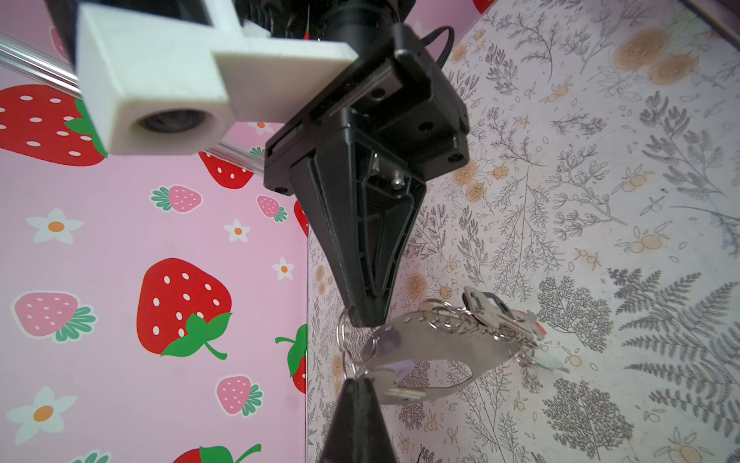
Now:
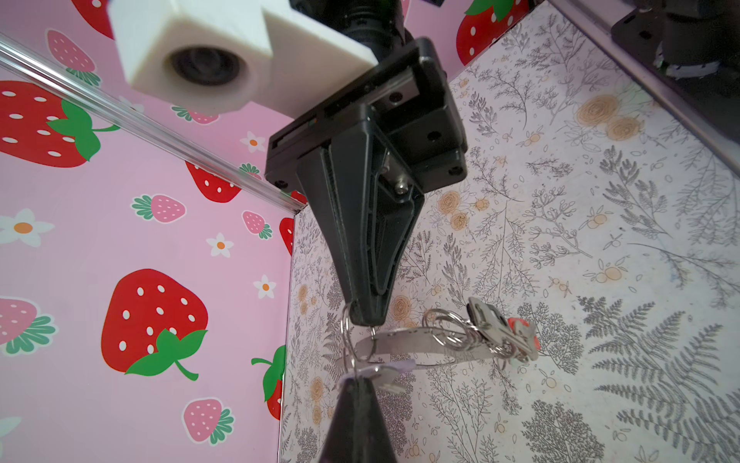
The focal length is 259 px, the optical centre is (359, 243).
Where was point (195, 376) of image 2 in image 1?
[224, 356]
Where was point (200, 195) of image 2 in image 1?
[215, 183]
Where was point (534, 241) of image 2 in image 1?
[559, 209]
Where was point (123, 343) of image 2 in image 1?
[156, 328]
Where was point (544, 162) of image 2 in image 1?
[572, 119]
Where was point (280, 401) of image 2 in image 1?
[304, 376]
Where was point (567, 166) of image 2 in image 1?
[600, 121]
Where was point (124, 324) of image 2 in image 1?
[155, 310]
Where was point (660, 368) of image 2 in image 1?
[703, 345]
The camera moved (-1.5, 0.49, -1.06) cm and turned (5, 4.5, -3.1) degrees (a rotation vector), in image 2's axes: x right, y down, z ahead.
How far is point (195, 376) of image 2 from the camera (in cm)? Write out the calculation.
Same point in image 1: (224, 356)
Lens distortion: small, but non-square pixels can throw off triangulation
Depth by eye ≈ 51.0 cm
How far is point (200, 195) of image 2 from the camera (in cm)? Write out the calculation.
Same point in image 1: (215, 183)
Lens distortion: small
Without the rotation = (215, 183) rotated by (-5, -4.5, 3.1) degrees = (193, 196)
Parallax in x = 193 - 200 = -7 px, too small to triangulate
Depth by eye ≈ 65.9 cm
